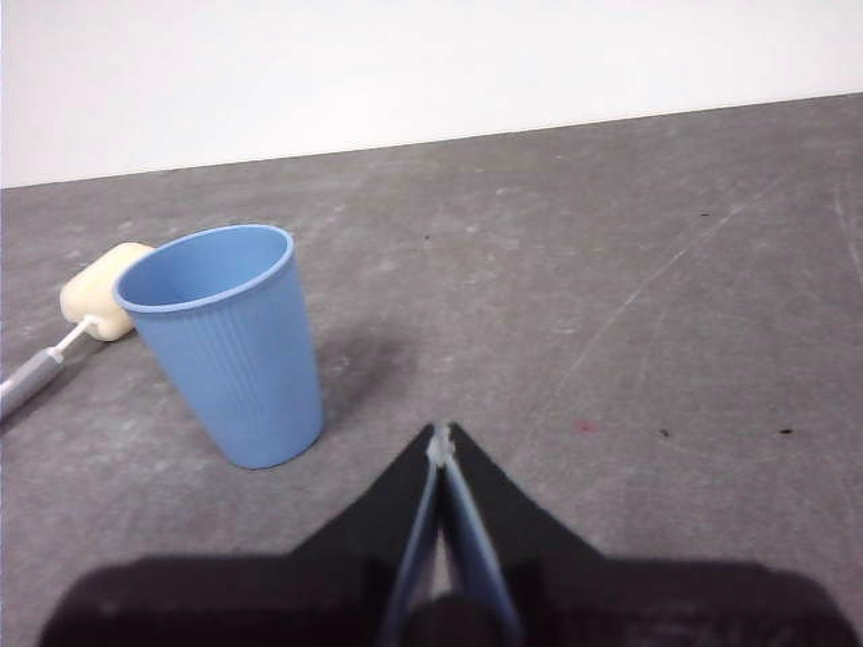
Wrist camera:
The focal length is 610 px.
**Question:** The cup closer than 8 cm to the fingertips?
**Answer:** nope

